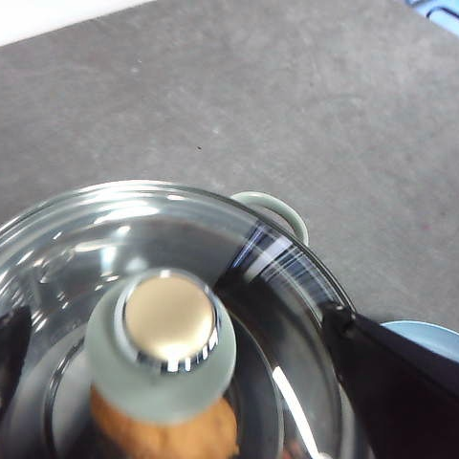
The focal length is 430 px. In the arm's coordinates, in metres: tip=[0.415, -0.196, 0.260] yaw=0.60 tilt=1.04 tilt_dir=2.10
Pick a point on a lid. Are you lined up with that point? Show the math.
Lid: pixel (77, 248)
Spot straight below the gripper: (162, 399)
Offset right in the image ≈ -0.055 m
Offset up in the image ≈ 0.103 m
Image right, in the arm's axes = (cos(yaw), sin(yaw)) = (cos(0.60), sin(0.60)) = (0.825, 0.565)
Image up, in the arm's axes = (-sin(yaw), cos(yaw)) = (-0.565, 0.825)
Move = offset right * image right + offset up * image up = -0.055 * (0.825, 0.565) + 0.103 * (-0.565, 0.825) = (-0.104, 0.054) m
Goal = tip + move = (0.415, -0.196) + (-0.104, 0.054) = (0.311, -0.142) m
Length of the move = sqrt((-0.104)^2 + 0.054^2) = 0.117 m
Lined up (within 0.02 m)? 0.117 >= 0.02, so no
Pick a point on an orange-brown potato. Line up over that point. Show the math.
Orange-brown potato: pixel (205, 437)
Spot straight below the gripper: (162, 399)
Offset right in the image ≈ 0.028 m
Offset up in the image ≈ 0.000 m
Image right, in the arm's axes = (cos(yaw), sin(yaw)) = (cos(0.60), sin(0.60)) = (0.825, 0.565)
Image up, in the arm's axes = (-sin(yaw), cos(yaw)) = (-0.565, 0.825)
Move = offset right * image right + offset up * image up = 0.028 * (0.825, 0.565) + 0.000 * (-0.565, 0.825) = (0.023, 0.016) m
Goal = tip + move = (0.415, -0.196) + (0.023, 0.016) = (0.438, -0.180) m
Length of the move = sqrt(0.023^2 + 0.016^2) = 0.028 m
Lined up before the move (within 0.02 m)? 0.028 >= 0.02, so no
